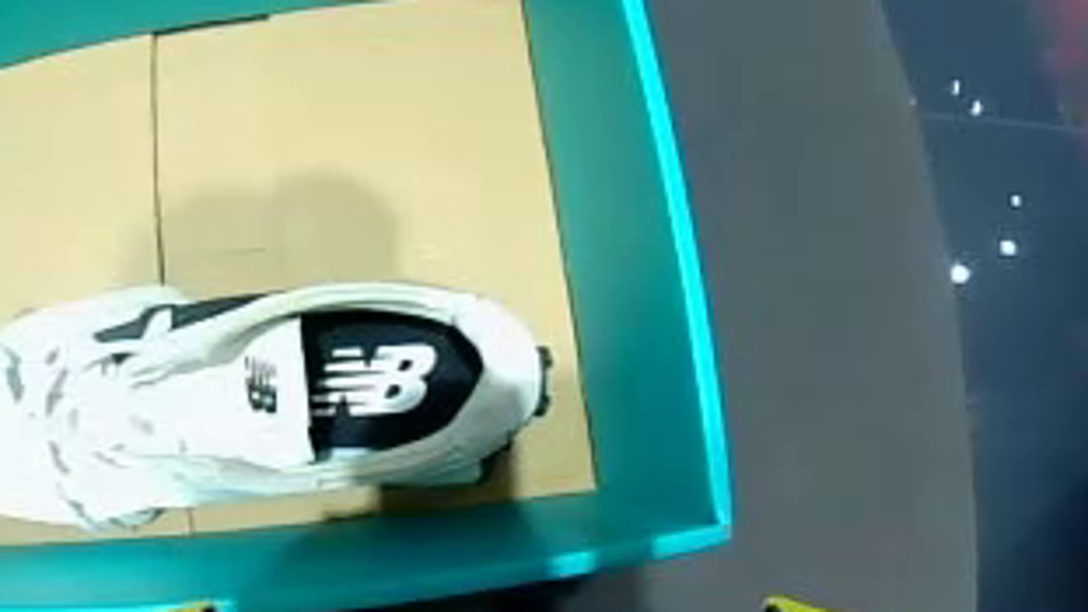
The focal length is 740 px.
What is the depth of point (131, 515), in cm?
28.3
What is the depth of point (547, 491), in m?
0.38
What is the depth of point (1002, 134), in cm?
47.1
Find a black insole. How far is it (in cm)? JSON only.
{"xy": [386, 375], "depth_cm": 31.5}
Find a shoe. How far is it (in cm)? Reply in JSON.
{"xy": [131, 403], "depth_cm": 26.5}
